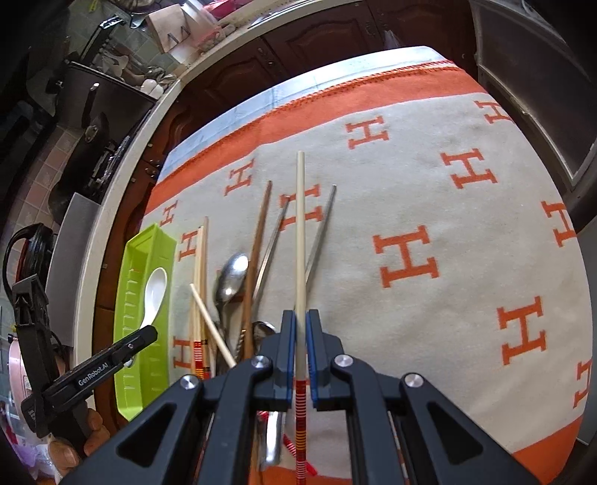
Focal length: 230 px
For pixel column 422, row 119 and pixel column 458, row 321, whose distance to the camera is larger? Pixel column 422, row 119
Pixel column 328, row 441 — depth in cm? 13.9 centimeters
Who's closer to the camera, pixel column 396, row 116 or pixel column 396, row 346? Pixel column 396, row 346
Compute the depth of pixel column 251, row 212 in camera coordinates. (Unit: cm) 25.5 centimeters
I'd like the distance from the camera to pixel column 384, row 331. (Unit: cm) 15.5 centimeters
